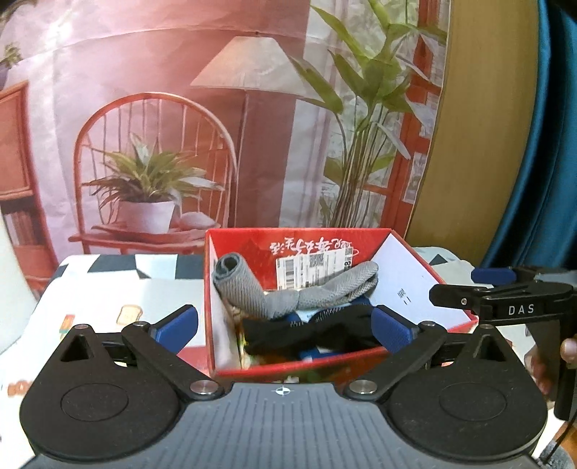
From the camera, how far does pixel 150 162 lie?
0.536 metres

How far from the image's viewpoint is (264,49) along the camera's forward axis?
1.493 feet

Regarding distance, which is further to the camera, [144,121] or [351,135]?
[351,135]

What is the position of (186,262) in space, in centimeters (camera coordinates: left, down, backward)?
(19.8, 4.0, -51.9)

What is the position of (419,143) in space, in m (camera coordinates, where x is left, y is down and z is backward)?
(-0.366, -0.267, -0.627)

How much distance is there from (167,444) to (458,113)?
32.41 inches

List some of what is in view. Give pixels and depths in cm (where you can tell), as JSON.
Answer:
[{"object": "open red box", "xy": [414, 260], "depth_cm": 38.0}, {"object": "grey sock", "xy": [288, 292], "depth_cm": 37.5}, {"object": "bench", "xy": [108, 289], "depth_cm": 41.0}, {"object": "white label", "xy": [314, 268], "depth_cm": 44.1}, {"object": "black sock", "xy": [310, 331]}]

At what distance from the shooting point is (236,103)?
0.509 meters

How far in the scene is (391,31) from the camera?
0.455 m

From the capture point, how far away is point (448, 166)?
64.7 centimetres

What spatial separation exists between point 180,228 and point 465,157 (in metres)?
0.801

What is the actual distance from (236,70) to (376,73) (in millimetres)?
320

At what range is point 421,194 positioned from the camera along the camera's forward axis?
71.6 centimetres

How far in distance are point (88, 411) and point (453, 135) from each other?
83.3 cm

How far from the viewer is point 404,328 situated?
97mm

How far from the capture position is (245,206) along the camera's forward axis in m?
0.643

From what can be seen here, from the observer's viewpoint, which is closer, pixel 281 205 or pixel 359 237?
pixel 359 237
